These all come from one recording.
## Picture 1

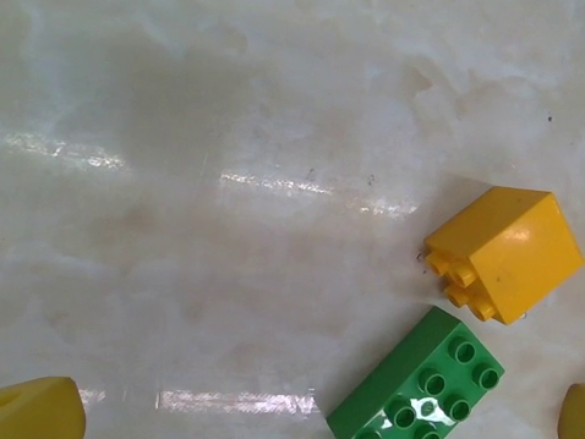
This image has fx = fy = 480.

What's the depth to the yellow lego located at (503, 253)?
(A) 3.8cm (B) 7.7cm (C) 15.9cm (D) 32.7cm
C
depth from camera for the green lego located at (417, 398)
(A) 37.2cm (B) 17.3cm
B
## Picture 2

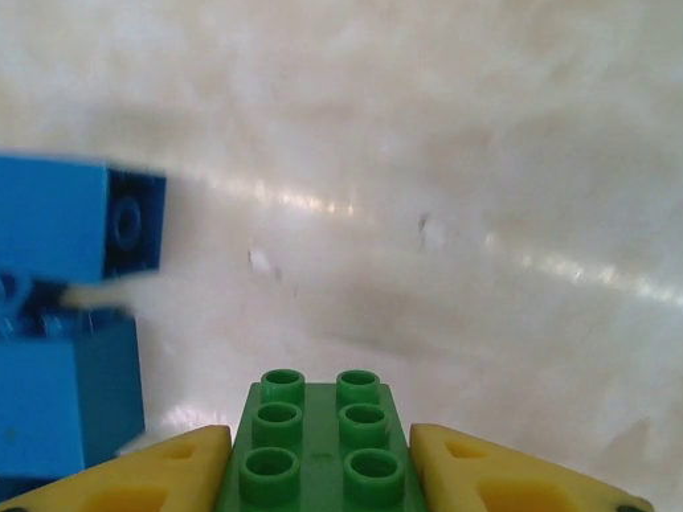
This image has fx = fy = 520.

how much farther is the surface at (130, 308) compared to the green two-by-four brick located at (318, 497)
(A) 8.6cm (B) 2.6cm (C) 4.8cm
A
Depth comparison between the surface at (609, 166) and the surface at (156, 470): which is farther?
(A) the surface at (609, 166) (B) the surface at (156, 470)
A
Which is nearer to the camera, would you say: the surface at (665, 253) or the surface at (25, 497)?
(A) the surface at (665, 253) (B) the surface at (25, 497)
B
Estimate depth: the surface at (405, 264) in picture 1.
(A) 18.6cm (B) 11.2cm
A
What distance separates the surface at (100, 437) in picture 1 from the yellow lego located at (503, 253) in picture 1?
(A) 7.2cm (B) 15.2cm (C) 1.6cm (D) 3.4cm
B
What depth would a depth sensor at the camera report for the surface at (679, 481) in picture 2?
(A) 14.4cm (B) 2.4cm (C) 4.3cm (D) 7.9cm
A
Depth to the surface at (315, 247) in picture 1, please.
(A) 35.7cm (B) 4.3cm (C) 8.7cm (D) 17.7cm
D
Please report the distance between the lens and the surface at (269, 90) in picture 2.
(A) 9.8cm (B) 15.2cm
B
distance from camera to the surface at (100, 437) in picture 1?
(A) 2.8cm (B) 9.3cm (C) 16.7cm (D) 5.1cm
C
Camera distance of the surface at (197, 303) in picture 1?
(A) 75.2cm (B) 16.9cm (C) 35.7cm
B
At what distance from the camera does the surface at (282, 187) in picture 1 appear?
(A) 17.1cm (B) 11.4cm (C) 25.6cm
A
